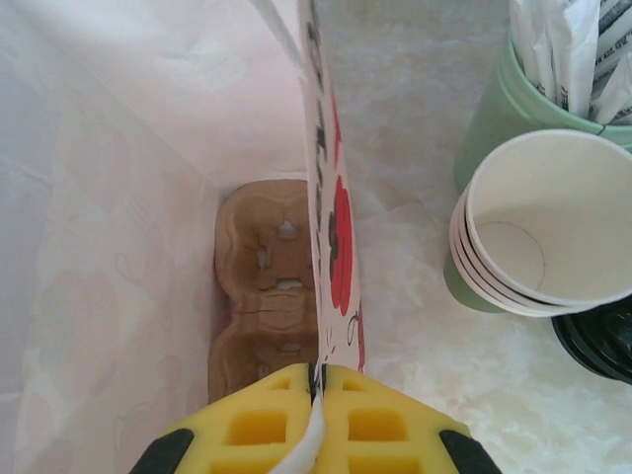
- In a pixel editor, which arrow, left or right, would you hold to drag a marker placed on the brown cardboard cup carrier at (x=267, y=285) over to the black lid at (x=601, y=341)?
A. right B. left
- A
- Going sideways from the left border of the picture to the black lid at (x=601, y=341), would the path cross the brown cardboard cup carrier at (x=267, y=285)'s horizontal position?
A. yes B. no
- A
